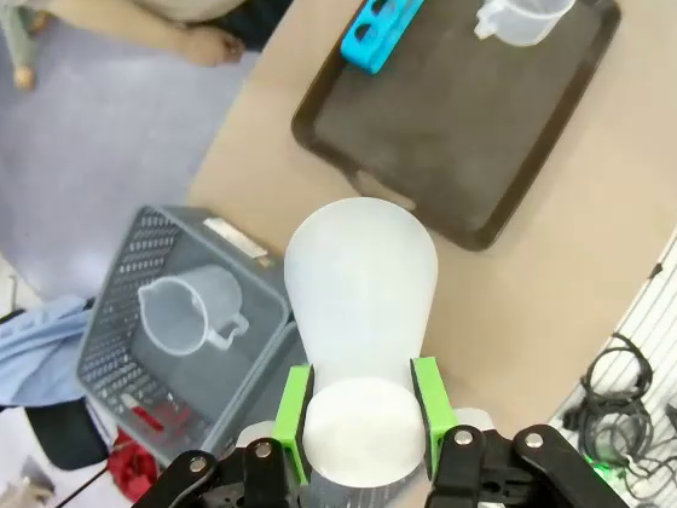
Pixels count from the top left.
The spot at pixel 658,51 sits 43.3 cm from the camera.
The depth of the spot at pixel 67,359 exceeds that of the spot at pixel 270,350 by 86.5 cm.
The image puts the spot at pixel 44,420 at a depth of 140.1 cm.
Relative to the camera, the spot at pixel 544,390 sits at a depth of 53.6 cm.
The camera sees the spot at pixel 466,443 at a depth of 9.6 cm.
In this image, the depth of the spot at pixel 61,301 is roughly 150.6 cm.
Straight-line distance, the spot at pixel 658,51 to the spot at pixel 67,359: 179.0 cm.
The direct distance between the spot at pixel 466,443 and the spot at pixel 270,350 works out to 39.2 cm.
